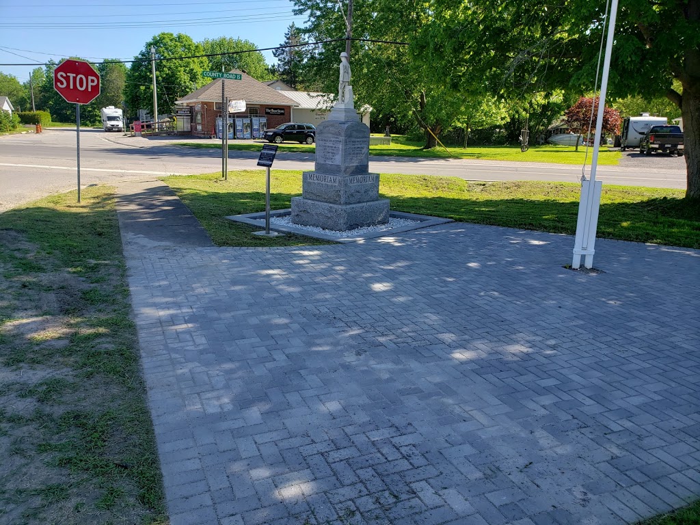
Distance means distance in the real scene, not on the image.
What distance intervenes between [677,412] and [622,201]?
12.3m

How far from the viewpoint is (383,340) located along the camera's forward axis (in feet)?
18.3

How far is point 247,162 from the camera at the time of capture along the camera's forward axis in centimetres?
2480

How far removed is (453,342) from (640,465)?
2.18 meters

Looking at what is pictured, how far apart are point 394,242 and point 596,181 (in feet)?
11.4

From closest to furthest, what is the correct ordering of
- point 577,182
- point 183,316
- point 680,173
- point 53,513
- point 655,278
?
1. point 53,513
2. point 183,316
3. point 655,278
4. point 577,182
5. point 680,173

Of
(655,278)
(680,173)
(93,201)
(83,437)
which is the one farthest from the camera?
(680,173)

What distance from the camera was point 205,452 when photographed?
3662 millimetres

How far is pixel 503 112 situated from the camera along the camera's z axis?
3784cm

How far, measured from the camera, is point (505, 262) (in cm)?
884

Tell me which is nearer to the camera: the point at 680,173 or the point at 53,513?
the point at 53,513

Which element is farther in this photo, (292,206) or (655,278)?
(292,206)

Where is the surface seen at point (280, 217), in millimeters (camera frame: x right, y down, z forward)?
(-1466, -946, 11875)

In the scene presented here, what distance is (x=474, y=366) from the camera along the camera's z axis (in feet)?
16.6

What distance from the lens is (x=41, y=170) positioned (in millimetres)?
19578

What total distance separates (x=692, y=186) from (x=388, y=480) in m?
13.1

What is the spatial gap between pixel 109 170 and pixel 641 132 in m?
37.0

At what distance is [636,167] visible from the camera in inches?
1083

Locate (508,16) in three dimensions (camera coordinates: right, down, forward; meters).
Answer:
(3.78, -5.85, 13.35)

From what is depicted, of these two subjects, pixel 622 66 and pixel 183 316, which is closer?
pixel 183 316

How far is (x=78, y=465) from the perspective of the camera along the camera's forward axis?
135 inches

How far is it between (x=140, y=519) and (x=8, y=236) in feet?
24.2

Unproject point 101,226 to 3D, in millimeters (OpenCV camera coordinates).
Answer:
(-4562, -659, 10320)
